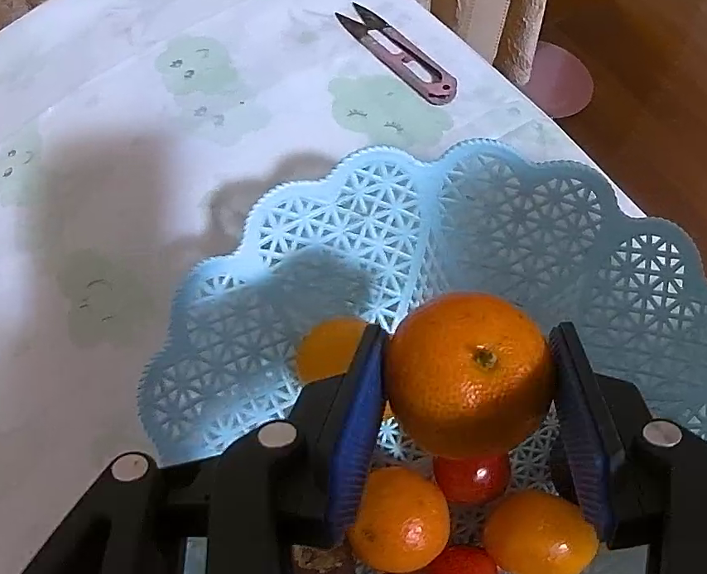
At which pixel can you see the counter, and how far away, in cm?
(61, 175), 26.1 cm

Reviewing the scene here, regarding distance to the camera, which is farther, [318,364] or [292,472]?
[318,364]

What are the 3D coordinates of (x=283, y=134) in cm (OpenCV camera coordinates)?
(-3.8, -7.8, 25.5)

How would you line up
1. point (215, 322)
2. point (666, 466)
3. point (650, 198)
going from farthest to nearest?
1. point (650, 198)
2. point (215, 322)
3. point (666, 466)

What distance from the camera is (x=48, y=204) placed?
0.255m

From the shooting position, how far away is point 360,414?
93 mm

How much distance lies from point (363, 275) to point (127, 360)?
11.8 centimetres

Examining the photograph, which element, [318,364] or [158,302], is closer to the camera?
[318,364]

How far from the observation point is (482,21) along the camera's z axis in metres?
0.836

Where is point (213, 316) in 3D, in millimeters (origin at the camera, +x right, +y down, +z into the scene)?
(-50, 11, 176)

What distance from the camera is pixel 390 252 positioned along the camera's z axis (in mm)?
202

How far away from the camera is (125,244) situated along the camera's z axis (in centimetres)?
24.1

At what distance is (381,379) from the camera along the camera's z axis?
0.110 meters

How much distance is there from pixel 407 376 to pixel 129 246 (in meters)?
0.187

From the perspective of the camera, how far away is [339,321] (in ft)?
0.615

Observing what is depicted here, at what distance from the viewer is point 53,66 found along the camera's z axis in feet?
0.976

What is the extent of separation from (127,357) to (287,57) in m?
0.187
